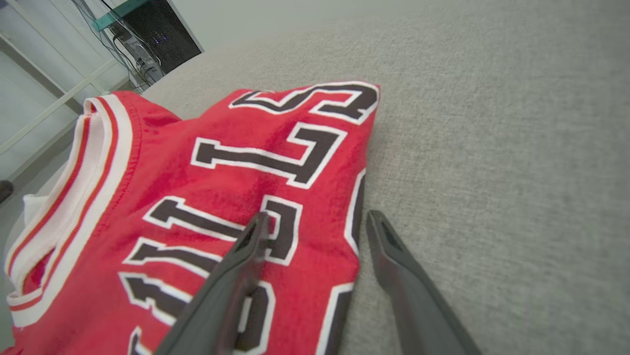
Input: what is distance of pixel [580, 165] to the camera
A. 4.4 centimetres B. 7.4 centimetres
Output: B. 7.4 centimetres
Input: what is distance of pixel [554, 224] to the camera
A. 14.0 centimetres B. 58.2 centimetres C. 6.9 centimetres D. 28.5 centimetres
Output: C. 6.9 centimetres
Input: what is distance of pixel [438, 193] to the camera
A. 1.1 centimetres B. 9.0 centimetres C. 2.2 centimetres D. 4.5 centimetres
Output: B. 9.0 centimetres
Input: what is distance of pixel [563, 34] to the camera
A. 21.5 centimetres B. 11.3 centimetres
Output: B. 11.3 centimetres
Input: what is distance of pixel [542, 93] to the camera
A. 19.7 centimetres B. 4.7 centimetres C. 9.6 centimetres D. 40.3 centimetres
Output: C. 9.6 centimetres
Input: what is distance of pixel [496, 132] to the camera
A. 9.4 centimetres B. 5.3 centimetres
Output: A. 9.4 centimetres
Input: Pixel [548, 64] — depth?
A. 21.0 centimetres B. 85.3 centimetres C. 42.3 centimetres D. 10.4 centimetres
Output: D. 10.4 centimetres
